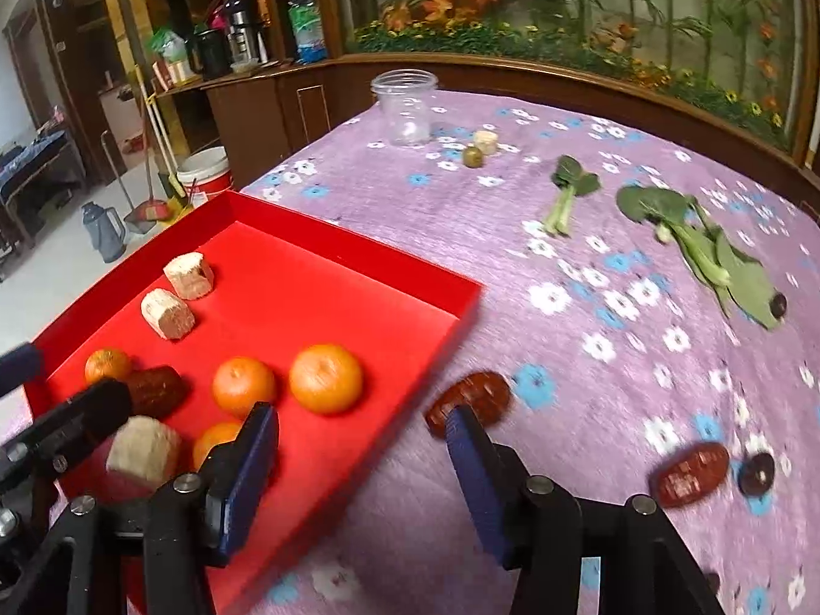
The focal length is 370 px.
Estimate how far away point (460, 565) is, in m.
0.131
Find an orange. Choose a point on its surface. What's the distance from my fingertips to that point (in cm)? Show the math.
Where the fingertips would meet: pixel (363, 416), depth ≈ 12.9 cm
Orange: pixel (323, 375), depth ≈ 17.5 cm
Ahead = object depth − fingertip depth = 17.5 − 12.9 = 4.6 cm
Right of the fingertips ≈ -1.8 cm
Down from the fingertips ≈ -0.7 cm
Straight-line distance = √(ahead² + right² + down²) = √(4.6² + (-1.8)² + (-0.7)²) = 5.0 cm
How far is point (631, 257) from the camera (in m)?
0.244
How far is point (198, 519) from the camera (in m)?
0.066
